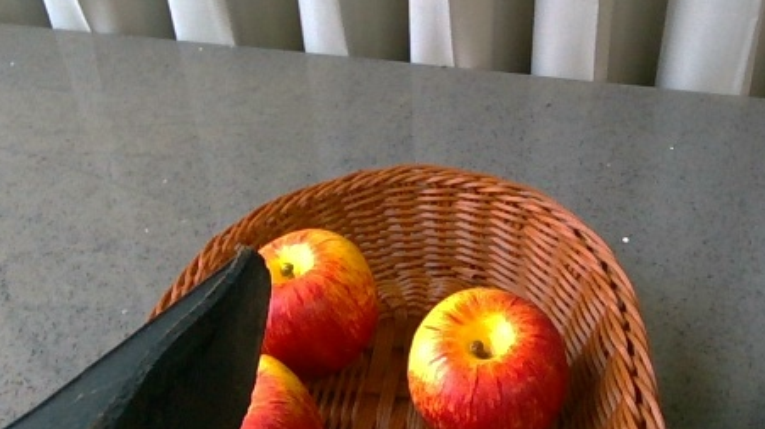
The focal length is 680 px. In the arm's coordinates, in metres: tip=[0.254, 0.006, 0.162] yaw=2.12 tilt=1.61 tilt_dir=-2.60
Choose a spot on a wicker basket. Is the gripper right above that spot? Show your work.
Wicker basket: pixel (621, 309)
Where the gripper would land: below the picture
Offset right in the picture: about 0.067 m
Offset up in the picture: about 0.165 m
Picture right, in the arm's axes = (cos(yaw), sin(yaw)) = (cos(2.12), sin(2.12)) = (-0.522, 0.853)
Picture up, in the arm's axes = (-sin(yaw), cos(yaw)) = (-0.853, -0.522)
Move = offset right * picture right + offset up * picture up = 0.067 * (-0.522, 0.853) + 0.165 * (-0.853, -0.522) = (-0.176, -0.029) m
Goal = tip + move = (0.254, 0.006) + (-0.176, -0.029) = (0.078, -0.023) m
Length of the move = sqrt((-0.176)^2 + (-0.029)^2) = 0.178 m
Lined up (within 0.02 m)? 0.178 >= 0.02, so no
